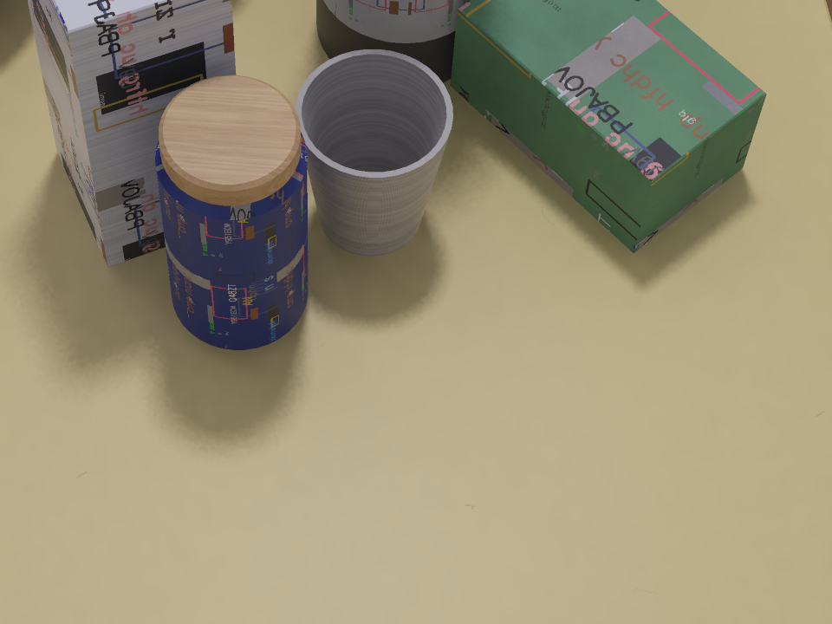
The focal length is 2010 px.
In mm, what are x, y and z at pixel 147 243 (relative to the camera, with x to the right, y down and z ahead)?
(-130, -33, 970)

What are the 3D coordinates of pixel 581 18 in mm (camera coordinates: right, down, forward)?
(81, -143, 982)

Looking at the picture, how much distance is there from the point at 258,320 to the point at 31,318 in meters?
0.12

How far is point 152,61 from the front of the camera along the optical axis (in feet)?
2.81

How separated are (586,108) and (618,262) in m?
0.08

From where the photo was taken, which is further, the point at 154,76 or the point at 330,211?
the point at 330,211

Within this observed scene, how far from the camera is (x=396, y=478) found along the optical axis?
923 millimetres

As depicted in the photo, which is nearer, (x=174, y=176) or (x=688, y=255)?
(x=174, y=176)

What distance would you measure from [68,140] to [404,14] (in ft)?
0.57

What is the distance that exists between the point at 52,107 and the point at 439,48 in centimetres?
19.6

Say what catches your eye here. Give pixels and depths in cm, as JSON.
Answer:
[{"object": "box", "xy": [608, 103], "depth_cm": 95.6}]

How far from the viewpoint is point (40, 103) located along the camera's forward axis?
1.02m

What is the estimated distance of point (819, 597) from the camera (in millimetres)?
902

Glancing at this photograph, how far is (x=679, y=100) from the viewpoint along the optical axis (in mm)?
959

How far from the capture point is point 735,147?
3.239 feet

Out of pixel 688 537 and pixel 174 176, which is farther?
pixel 688 537

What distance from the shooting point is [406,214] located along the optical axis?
952 millimetres

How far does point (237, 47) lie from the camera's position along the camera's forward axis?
104.5cm
